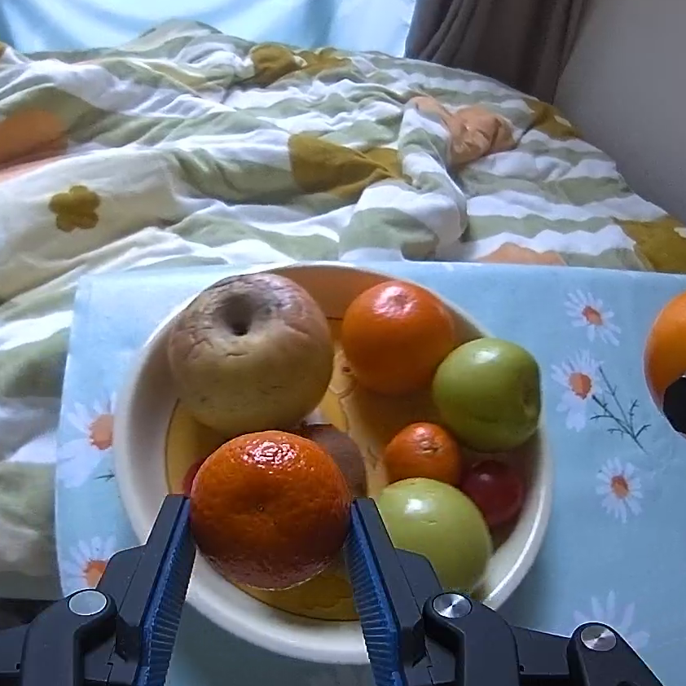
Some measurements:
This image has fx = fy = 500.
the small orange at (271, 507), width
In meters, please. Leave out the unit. 0.036
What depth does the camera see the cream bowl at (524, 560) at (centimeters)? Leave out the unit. 18.0
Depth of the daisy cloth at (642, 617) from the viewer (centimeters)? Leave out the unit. 19.5
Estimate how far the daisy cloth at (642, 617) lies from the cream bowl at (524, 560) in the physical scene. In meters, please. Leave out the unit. 0.113
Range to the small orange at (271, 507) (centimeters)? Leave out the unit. 10.5
